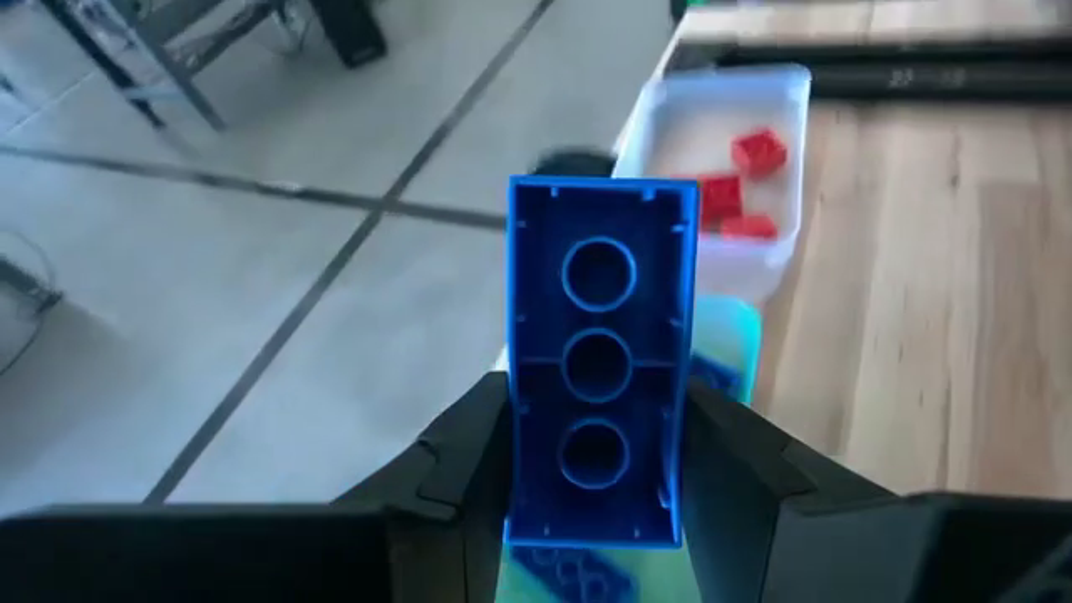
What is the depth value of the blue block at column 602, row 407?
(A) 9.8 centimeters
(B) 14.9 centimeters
(A) 9.8 centimeters
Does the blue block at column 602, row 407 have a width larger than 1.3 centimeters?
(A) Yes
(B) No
(A) Yes
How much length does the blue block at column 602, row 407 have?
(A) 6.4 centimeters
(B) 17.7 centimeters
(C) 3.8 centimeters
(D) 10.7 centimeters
(A) 6.4 centimeters
